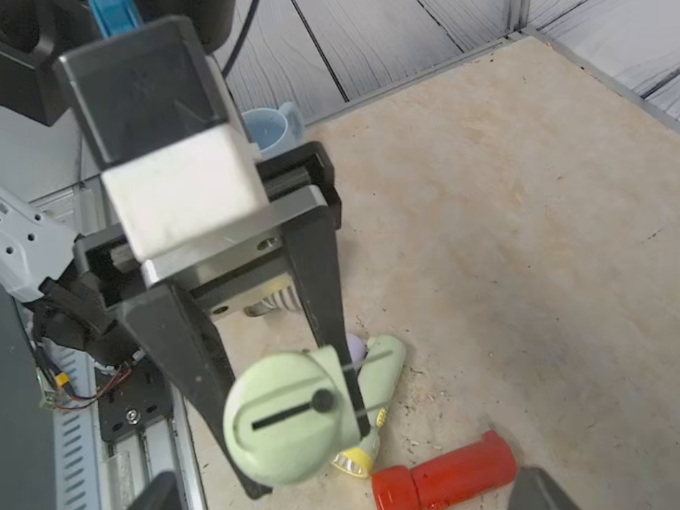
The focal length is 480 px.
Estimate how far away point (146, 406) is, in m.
0.488
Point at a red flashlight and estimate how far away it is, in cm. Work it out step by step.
Pixel: (415, 491)
Endpoints: (377, 507), (512, 453)
Apparent size = sqrt((512 - 377)^2 + (507 - 453)^2) = 145 px
Physical size: about 11.8 cm
Depth = focal length * physical size / apparent size = 480 * 11.8 / 145 = 39.1 cm
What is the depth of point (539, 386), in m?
0.458
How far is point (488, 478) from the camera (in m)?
0.392
